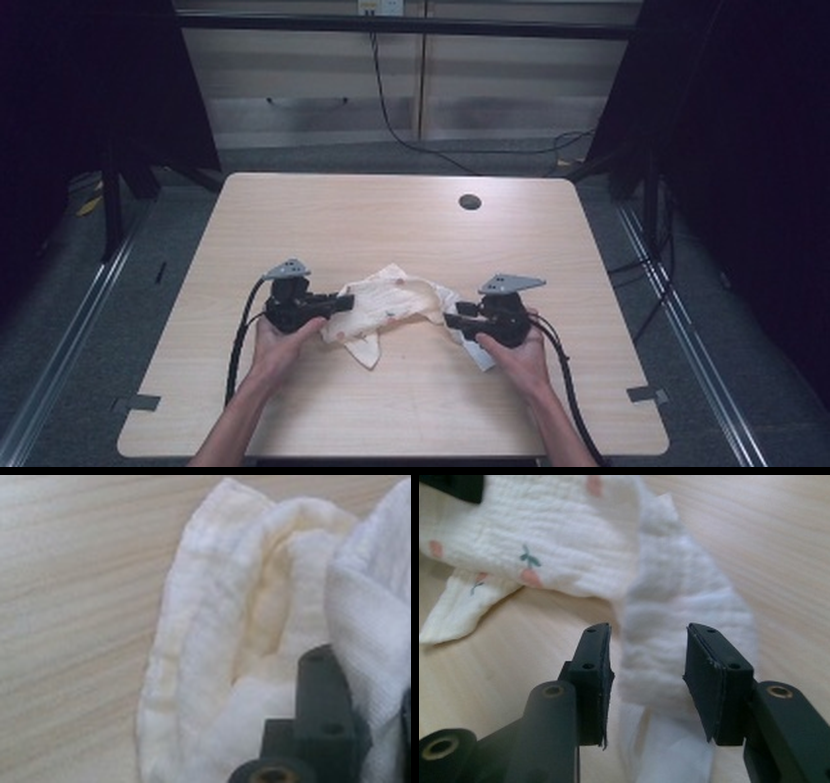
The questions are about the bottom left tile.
Depth reading at the spot at pixel (319, 494)?
a. 26 cm
b. 49 cm

a.

I want the depth gap: how far behind the spot at pixel (376, 653) is the spot at pixel (168, 581)?
a. 10 cm
b. 18 cm

a.

Which is further off, the spot at pixel (57, 632) or the spot at pixel (244, 686)?
a. the spot at pixel (57, 632)
b. the spot at pixel (244, 686)

a.

What's the distance to the spot at pixel (247, 697) from the camera position?
a. 3 cm
b. 6 cm
c. 13 cm

c.

